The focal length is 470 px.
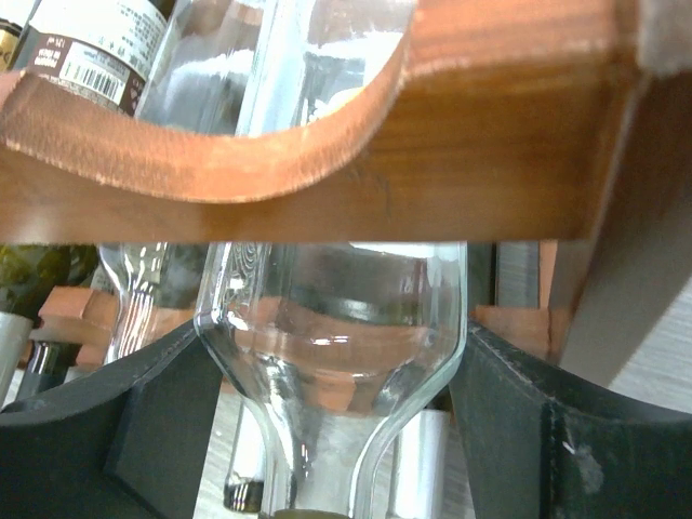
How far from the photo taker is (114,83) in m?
0.246

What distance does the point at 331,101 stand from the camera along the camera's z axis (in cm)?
13.0

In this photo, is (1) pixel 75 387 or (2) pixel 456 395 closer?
(1) pixel 75 387

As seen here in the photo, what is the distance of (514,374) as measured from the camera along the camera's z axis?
0.304 ft

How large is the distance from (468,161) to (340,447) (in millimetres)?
74

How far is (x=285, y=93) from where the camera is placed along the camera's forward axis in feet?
0.437

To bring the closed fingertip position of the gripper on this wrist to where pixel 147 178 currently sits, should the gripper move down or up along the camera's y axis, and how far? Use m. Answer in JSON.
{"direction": "up", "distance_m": 0.035}

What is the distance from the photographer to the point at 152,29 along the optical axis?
10.56 inches

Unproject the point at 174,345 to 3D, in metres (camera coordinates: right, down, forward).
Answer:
(-0.041, 0.021, 0.111)

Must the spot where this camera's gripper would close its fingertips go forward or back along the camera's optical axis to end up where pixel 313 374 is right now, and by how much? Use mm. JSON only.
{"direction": "back", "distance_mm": 39}

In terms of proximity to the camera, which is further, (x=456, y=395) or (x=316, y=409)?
(x=456, y=395)

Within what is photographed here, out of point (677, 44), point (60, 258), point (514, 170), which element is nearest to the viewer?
point (677, 44)

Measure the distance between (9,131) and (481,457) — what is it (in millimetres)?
116

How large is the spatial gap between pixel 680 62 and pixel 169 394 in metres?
0.102

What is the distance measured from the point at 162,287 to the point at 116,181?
11.1cm

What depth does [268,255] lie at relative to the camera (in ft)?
0.378

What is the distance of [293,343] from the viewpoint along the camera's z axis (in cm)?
11.1

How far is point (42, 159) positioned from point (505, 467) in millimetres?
104

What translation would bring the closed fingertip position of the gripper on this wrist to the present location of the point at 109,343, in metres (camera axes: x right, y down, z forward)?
(-0.089, 0.013, 0.034)

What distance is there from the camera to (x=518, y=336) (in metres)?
0.146

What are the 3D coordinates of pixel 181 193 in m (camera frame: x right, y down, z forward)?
(-0.031, -0.012, 0.086)

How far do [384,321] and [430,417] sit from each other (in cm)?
14.9

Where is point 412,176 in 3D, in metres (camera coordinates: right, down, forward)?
(0.011, -0.013, 0.075)

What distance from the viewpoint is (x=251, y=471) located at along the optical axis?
0.861ft

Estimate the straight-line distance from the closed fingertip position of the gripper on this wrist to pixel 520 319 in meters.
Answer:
0.060

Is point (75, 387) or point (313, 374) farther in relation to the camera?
point (313, 374)

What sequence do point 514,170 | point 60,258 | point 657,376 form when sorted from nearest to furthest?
point 514,170
point 60,258
point 657,376
